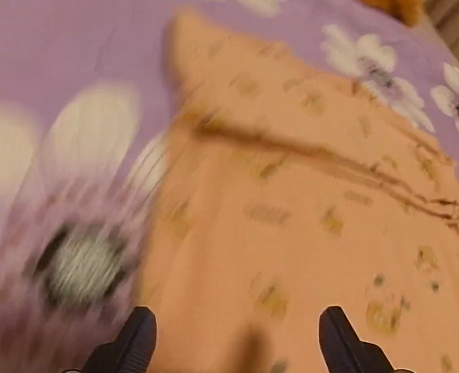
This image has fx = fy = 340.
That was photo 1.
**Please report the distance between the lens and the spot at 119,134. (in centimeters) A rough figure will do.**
About 21 centimeters.

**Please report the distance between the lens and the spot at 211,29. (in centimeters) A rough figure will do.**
About 31 centimeters.

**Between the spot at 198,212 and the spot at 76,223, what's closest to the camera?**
The spot at 76,223.

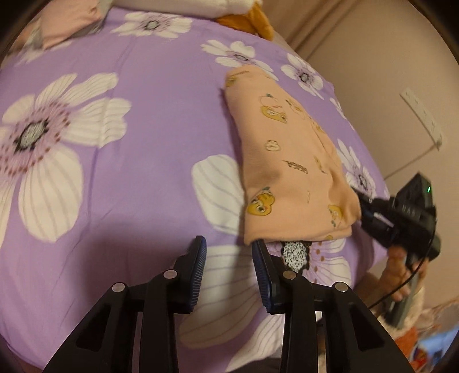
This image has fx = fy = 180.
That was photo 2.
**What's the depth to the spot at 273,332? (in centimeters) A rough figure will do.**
About 11 centimeters.

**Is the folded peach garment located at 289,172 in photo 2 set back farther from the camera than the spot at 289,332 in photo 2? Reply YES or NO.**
YES.

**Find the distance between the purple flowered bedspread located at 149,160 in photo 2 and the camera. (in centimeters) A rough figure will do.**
About 14 centimeters.

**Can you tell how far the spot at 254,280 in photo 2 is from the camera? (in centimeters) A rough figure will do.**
About 13 centimeters.

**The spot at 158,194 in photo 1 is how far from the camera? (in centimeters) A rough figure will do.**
About 19 centimeters.

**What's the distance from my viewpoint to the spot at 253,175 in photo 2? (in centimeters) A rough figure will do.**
About 16 centimeters.

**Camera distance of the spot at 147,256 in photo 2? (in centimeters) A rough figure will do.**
About 10 centimeters.

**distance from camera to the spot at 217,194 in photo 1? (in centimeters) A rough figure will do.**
About 21 centimeters.

